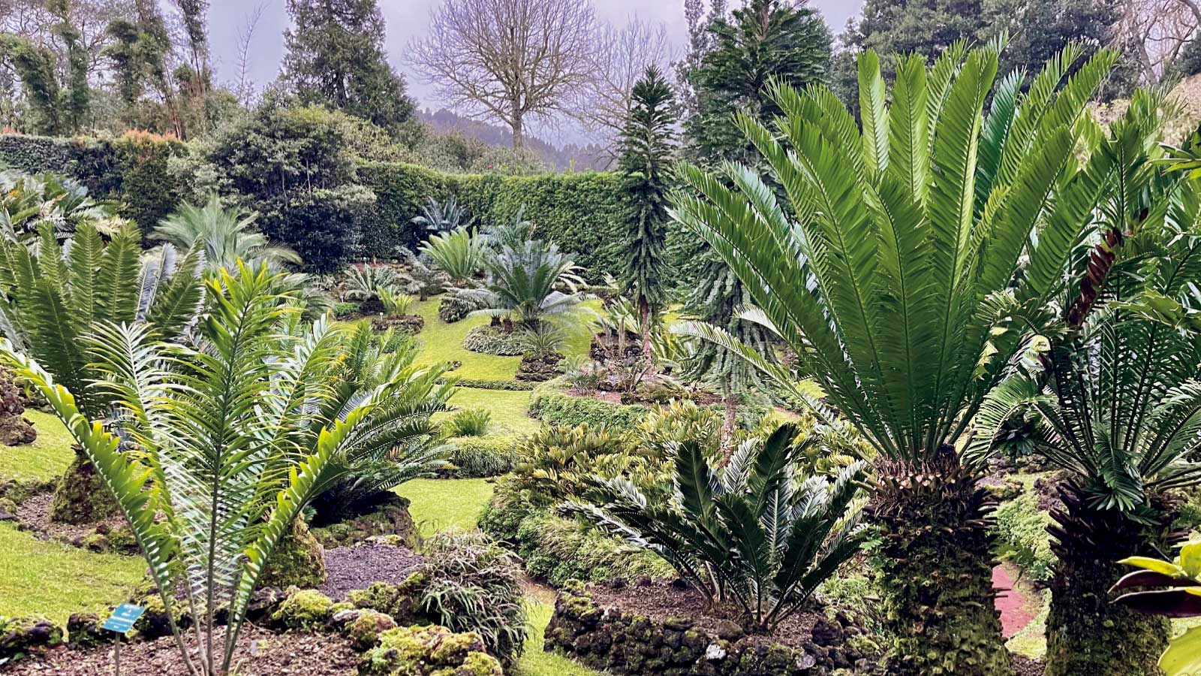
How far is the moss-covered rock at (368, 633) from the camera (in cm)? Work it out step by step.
Opposite edges: (353, 647), (391, 617)
True size: about 23.5 cm
Apparent size = sqrt((391 - 353)^2 + (647 - 617)^2) = 48 px
Focal length: about 730 px
Depth = focal length * true size / apparent size = 730 * 23.5 / 48 = 357.4 cm
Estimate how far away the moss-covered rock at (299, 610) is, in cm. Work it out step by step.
Opposite edges: (272, 613), (332, 613)
True size: about 30.5 cm
Apparent size = 332 - 272 = 60 px
Depth = focal length * true size / apparent size = 730 * 30.5 / 60 = 371.1 cm
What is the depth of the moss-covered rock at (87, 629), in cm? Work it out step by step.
Opposite edges: (67, 632), (113, 632)
True size: about 22.1 cm
Apparent size = 113 - 67 = 46 px
Depth = focal length * true size / apparent size = 730 * 22.1 / 46 = 350.7 cm
